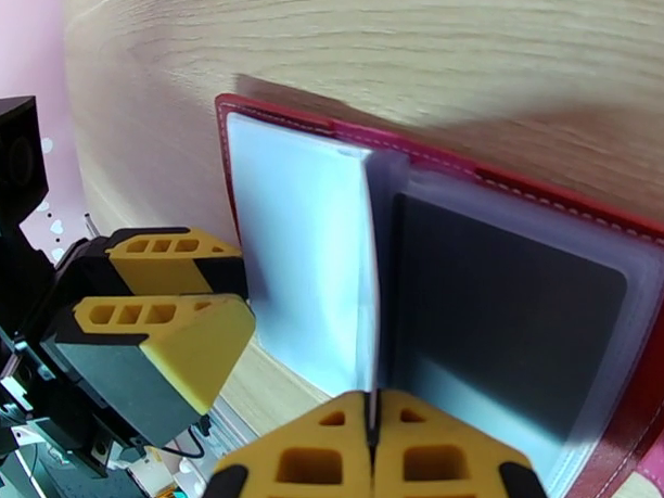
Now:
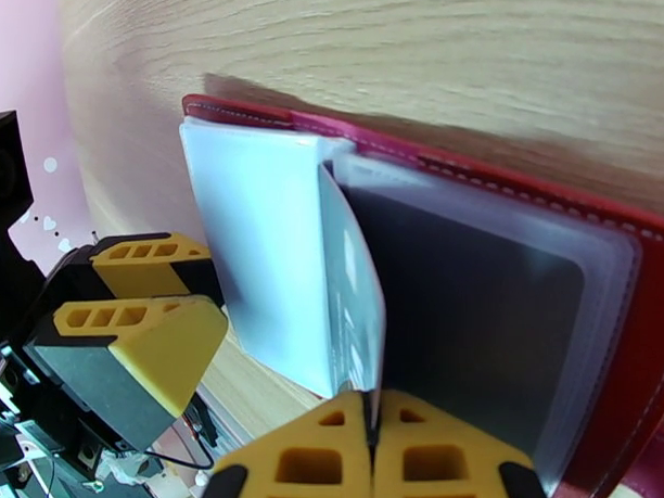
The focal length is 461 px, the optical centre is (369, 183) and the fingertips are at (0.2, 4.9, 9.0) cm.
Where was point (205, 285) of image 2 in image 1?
[232, 283]
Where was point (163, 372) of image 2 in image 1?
[193, 371]
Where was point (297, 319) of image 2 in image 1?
[324, 318]
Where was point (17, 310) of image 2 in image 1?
[27, 303]
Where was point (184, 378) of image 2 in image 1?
[213, 376]
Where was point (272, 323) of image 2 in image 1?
[296, 322]
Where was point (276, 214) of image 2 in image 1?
[321, 220]
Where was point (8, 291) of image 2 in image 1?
[17, 282]
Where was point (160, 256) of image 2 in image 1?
[181, 252]
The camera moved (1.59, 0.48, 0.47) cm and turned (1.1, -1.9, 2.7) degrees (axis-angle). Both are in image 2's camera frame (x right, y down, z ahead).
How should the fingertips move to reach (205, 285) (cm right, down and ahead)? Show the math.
In image 1: (232, 283)
Lens distortion: too large to triangulate
Depth by eye ≈ 16.7 cm
Right of the camera ≈ -6.4 cm
Down from the camera ≈ 4.0 cm
Offset = (right, down, depth) − fingertips = (-6.4, 4.0, 16.7) − (0.2, 4.9, 9.0) = (-6.6, -0.9, 7.7) cm
Would the fingertips close on that exact spot? no
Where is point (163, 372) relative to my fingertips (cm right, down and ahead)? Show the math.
In image 1: (193, 371)
Lens distortion: too large to triangulate
Depth by eye ≈ 12.5 cm
Right of the camera ≈ -6.6 cm
Down from the camera ≈ 6.0 cm
Offset = (right, down, depth) − fingertips = (-6.6, 6.0, 12.5) − (0.2, 4.9, 9.0) = (-6.8, 1.1, 3.5) cm
Would the fingertips close on that exact spot? no
